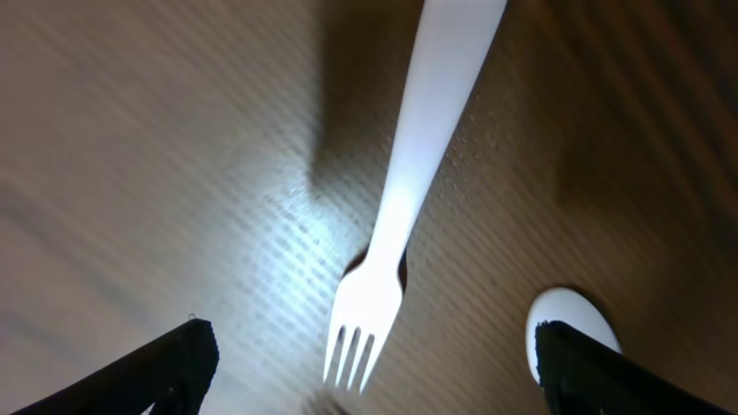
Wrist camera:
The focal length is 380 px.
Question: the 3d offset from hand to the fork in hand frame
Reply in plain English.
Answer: From the current fingertip position, the fork is reached by moving 3 cm to the right, 7 cm up and 5 cm forward.

